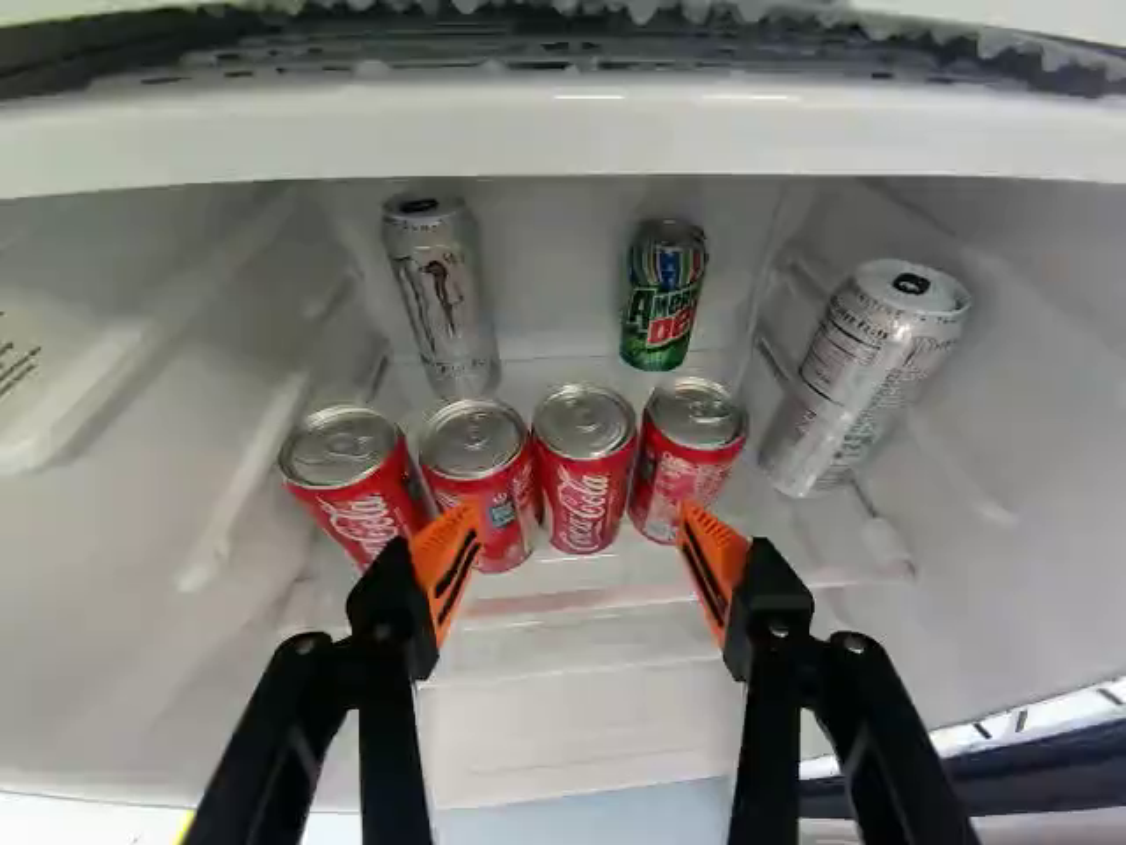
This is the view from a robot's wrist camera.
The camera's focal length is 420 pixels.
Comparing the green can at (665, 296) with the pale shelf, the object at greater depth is the green can.
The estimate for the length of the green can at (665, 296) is 127 millimeters.
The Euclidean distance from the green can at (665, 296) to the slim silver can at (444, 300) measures 174 millimeters.
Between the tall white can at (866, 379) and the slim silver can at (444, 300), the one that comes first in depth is the tall white can.
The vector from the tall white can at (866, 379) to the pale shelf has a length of 180 millimeters.
